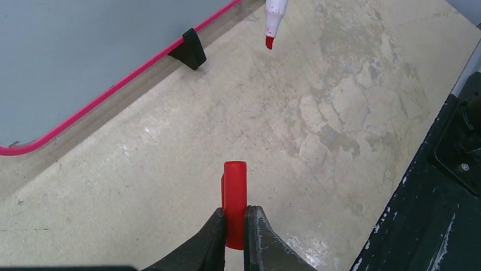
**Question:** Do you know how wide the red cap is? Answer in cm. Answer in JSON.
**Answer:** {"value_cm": 1.2}

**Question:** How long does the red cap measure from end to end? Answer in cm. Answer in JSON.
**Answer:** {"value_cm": 4.1}

